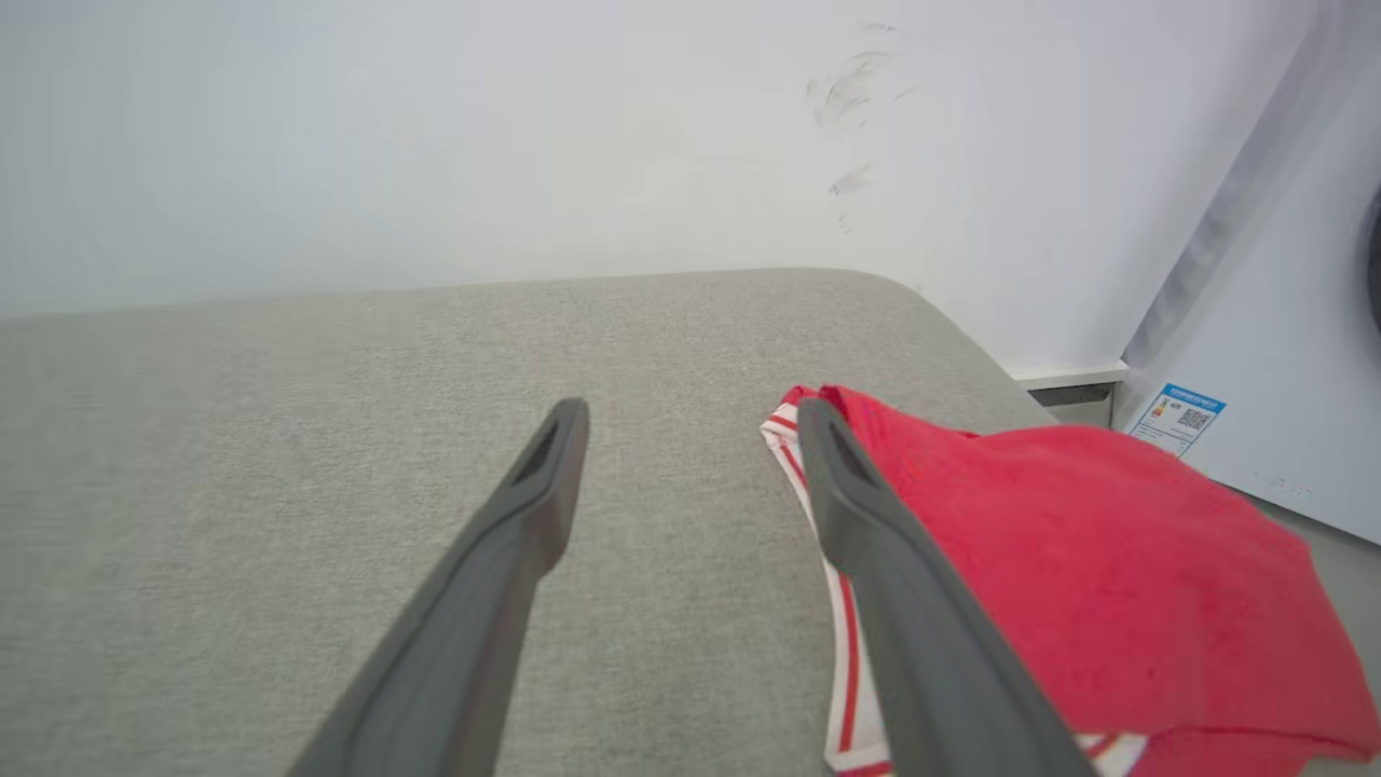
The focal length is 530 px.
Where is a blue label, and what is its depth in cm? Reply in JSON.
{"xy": [1176, 414], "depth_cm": 80.6}
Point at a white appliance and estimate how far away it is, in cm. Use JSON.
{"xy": [1274, 378], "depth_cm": 70.7}
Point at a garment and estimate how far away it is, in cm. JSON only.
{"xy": [1080, 561], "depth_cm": 17.9}
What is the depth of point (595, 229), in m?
0.554
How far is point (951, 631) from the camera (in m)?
0.062
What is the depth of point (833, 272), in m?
0.446
